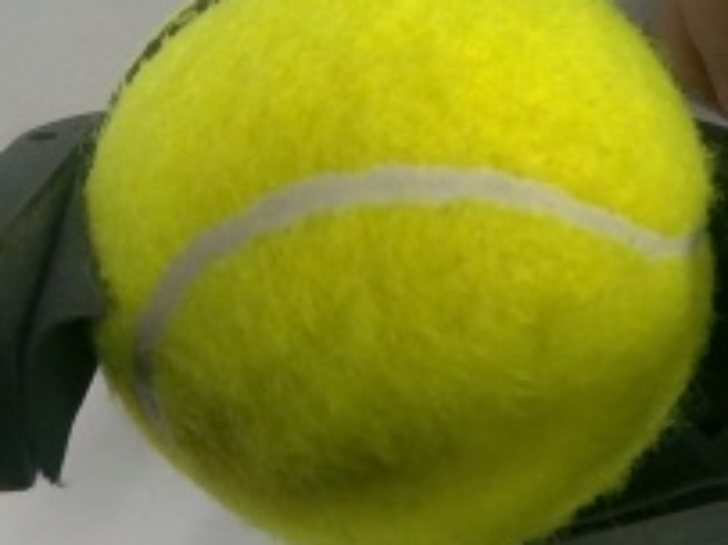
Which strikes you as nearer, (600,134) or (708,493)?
(600,134)

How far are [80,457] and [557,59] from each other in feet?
0.488

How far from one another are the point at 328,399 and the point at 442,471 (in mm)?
11

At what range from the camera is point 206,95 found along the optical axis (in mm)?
59

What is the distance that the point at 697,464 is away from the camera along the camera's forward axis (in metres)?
0.115

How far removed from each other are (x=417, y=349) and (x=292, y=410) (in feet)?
0.035

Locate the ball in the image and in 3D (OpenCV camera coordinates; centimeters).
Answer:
(399, 256), at (0.3, -0.1, 5.6)

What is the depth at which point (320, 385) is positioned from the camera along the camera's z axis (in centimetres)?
5.9

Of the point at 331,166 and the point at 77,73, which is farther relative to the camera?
the point at 77,73

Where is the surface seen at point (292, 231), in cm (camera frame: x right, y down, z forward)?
(-0.5, -0.3, 5.6)

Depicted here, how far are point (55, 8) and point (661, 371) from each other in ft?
0.452

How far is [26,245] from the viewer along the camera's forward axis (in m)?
0.070

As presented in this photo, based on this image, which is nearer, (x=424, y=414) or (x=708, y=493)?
(x=424, y=414)

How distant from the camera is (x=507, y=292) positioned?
0.186 feet

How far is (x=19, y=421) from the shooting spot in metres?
0.068

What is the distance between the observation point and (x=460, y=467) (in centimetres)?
6.2

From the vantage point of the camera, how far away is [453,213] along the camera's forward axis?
0.181 feet

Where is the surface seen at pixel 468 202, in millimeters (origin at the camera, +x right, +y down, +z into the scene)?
(7, -5, 55)
